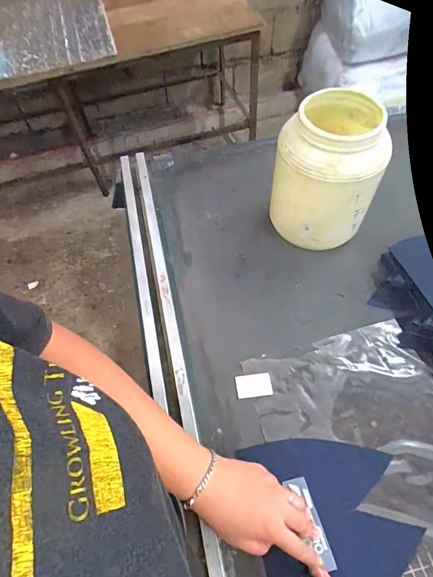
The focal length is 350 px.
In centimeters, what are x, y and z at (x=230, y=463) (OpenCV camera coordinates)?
(1.5, 19.3, 38.8)

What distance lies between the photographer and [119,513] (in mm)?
173

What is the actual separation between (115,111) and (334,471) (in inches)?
88.24

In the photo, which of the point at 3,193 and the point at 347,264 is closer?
the point at 347,264

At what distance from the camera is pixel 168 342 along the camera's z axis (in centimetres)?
53.2

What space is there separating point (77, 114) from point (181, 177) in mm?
1422

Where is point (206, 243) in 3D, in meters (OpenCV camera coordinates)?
(-0.018, -0.082, 0.644)

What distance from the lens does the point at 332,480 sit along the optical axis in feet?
1.455

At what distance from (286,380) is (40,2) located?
144.6cm

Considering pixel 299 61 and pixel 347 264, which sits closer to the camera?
pixel 347 264

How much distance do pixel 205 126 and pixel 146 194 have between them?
1823mm

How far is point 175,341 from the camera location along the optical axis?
532mm

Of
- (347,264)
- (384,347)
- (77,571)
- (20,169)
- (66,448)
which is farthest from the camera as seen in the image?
(20,169)

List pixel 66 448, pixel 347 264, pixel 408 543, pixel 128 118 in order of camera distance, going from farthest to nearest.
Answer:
pixel 128 118
pixel 347 264
pixel 408 543
pixel 66 448

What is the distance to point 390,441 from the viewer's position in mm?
466

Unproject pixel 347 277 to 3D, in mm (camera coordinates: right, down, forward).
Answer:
(223, -19, 599)

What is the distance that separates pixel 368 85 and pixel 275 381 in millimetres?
1553

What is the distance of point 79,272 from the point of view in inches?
63.58

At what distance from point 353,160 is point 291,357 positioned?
287mm

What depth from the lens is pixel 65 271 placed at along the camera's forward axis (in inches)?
63.87

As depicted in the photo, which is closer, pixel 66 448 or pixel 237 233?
pixel 66 448

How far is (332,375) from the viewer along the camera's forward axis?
0.513 metres

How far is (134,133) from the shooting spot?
7.123ft
